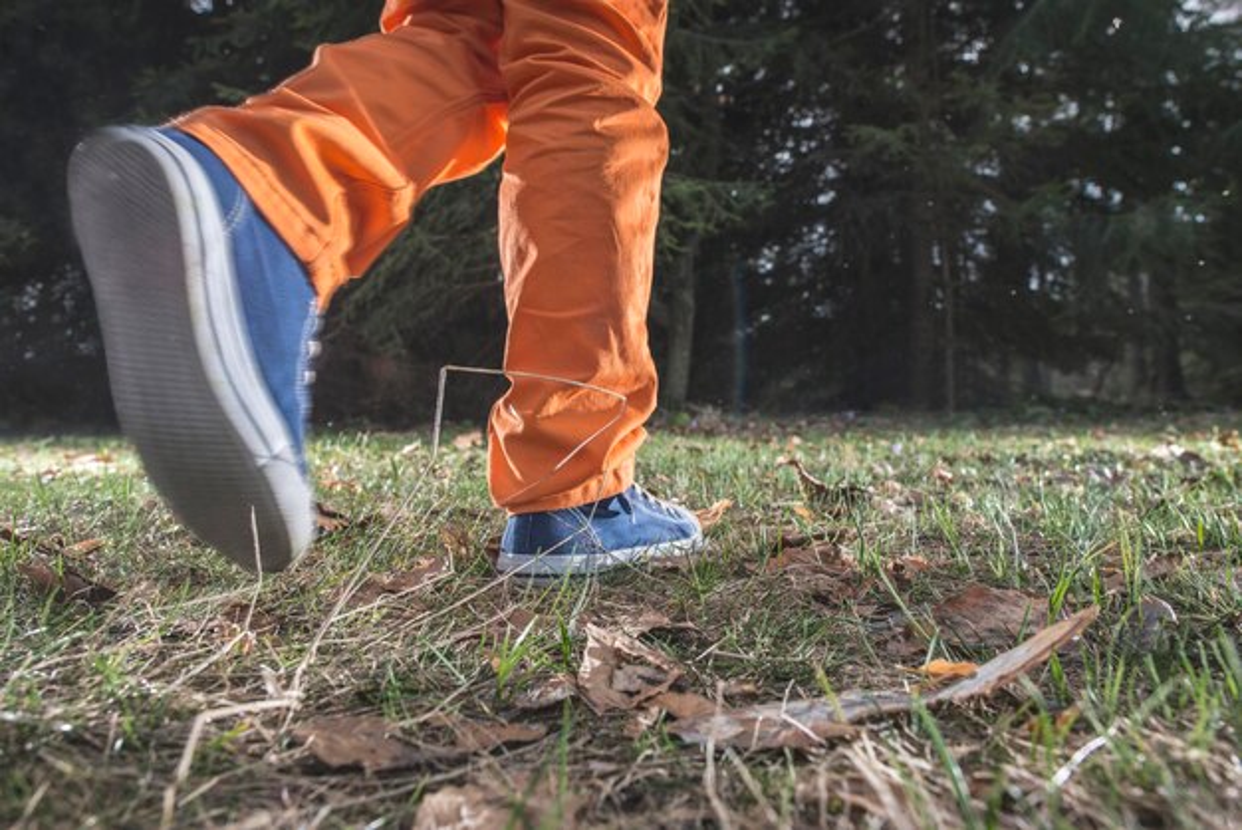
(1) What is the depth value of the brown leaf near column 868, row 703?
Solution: Approx. 0.712 metres.
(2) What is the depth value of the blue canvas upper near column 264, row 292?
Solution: Approx. 0.831 metres.
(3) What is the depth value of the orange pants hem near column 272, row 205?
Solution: Approx. 0.848 metres.
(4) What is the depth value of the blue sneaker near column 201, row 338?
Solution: Approx. 0.778 metres.
